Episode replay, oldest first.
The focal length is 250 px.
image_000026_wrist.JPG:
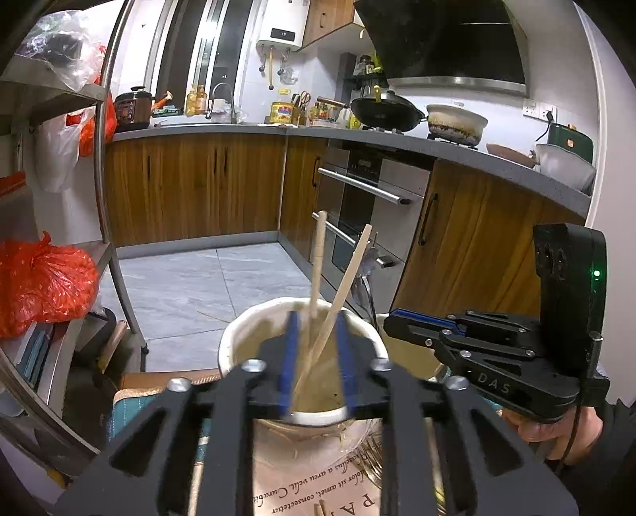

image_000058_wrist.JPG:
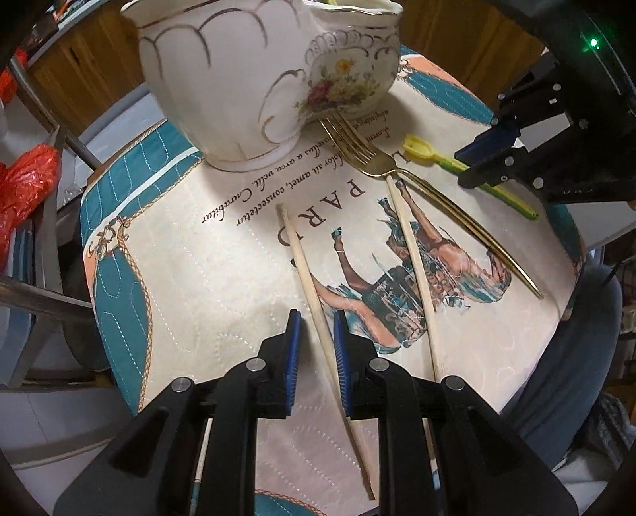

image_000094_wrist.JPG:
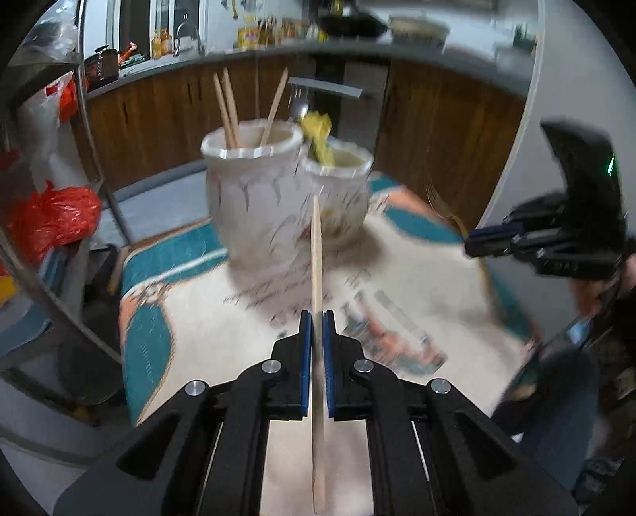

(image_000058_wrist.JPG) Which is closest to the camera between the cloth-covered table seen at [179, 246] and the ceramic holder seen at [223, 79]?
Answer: the ceramic holder
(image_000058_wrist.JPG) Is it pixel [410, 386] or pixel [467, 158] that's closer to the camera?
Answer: pixel [410, 386]
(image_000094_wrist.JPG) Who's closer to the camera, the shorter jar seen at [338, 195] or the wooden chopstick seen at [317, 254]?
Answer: the wooden chopstick
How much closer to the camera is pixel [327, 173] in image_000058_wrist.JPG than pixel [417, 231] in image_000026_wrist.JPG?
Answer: 19.6 inches
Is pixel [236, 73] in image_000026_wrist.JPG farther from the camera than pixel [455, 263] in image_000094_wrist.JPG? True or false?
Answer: true
